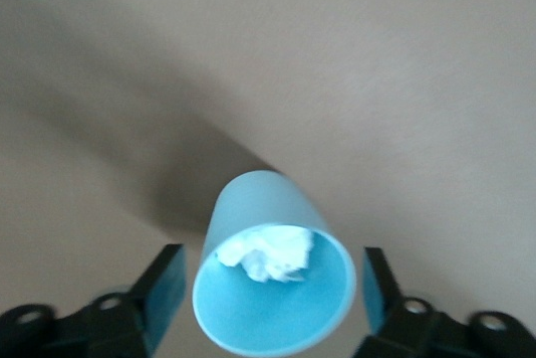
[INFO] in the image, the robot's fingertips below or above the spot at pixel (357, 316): Above.
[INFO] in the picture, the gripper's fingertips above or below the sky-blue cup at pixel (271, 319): Above.
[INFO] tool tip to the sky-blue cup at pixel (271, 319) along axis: 2.9 cm.
